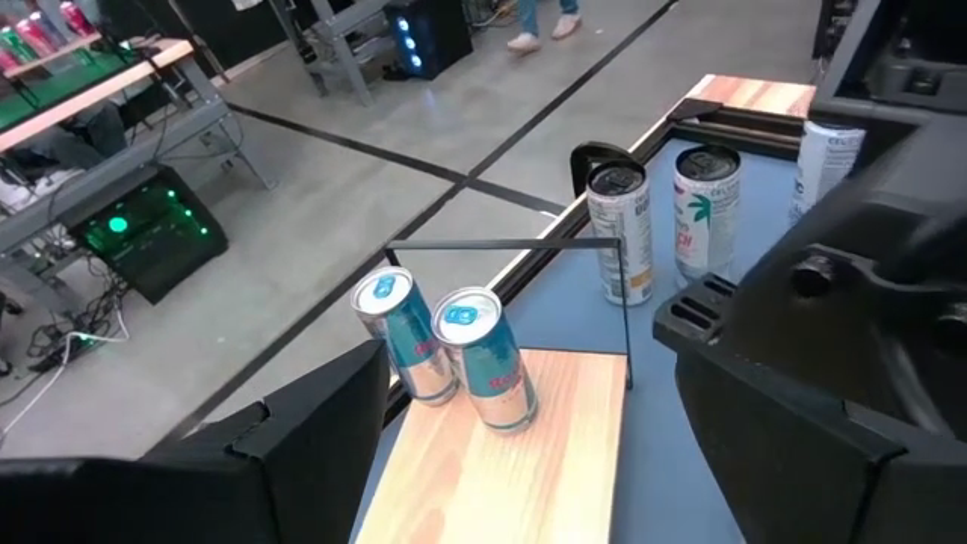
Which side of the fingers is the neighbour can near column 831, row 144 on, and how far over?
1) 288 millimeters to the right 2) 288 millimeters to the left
1
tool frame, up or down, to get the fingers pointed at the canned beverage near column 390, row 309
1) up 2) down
2
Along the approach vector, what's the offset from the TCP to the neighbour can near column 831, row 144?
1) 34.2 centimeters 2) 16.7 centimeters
1
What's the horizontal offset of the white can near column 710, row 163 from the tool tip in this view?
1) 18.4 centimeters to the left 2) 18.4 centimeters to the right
2
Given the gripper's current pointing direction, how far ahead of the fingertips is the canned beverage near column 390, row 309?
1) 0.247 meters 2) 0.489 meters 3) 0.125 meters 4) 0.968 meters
1
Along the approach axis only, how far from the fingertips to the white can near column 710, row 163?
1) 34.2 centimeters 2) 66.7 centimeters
1
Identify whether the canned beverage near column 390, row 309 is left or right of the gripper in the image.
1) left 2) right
1
